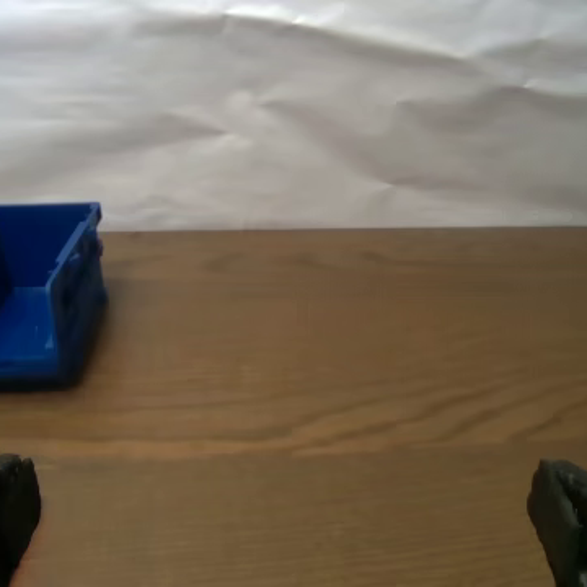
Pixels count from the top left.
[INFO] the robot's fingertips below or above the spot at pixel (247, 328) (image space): Below.
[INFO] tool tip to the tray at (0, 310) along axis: 12.6 inches.
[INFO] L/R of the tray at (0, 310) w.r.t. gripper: Left.
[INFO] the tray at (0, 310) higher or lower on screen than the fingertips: Higher.
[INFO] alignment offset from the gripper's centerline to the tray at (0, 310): Left 10.0 inches, down 6.0 inches.
